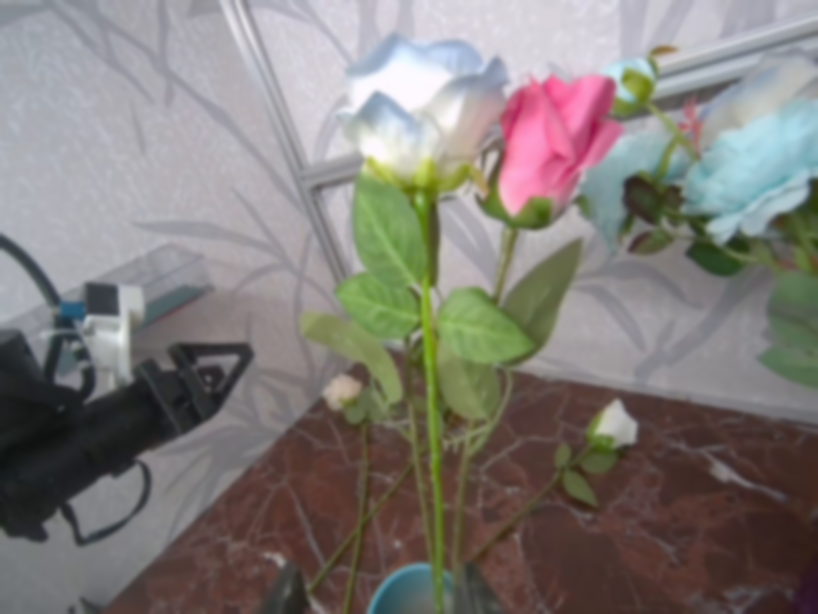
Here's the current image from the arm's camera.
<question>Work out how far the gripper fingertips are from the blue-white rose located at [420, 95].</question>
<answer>165 mm</answer>
